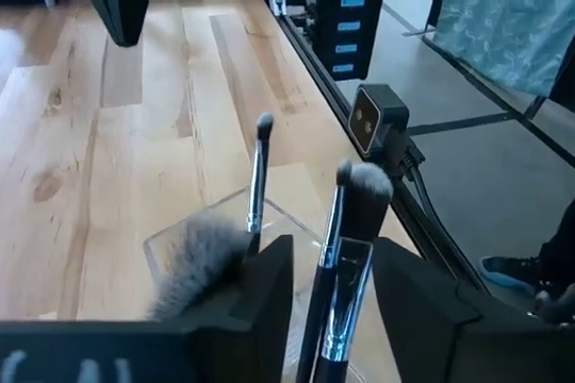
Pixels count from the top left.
With only the camera's flash as light, would the brush located at (216, 240) receive less flash light than the silver ferrule located at (344, 301)?
No

If you walked around to the far side and faced the camera, would the silver ferrule located at (344, 301) be on your left or right relative to the brush located at (216, 240)?
Left

In a mirrored, selfie-style preview of this shot, which way from the brush located at (216, 240) is the silver ferrule located at (344, 301): left or right?
Left

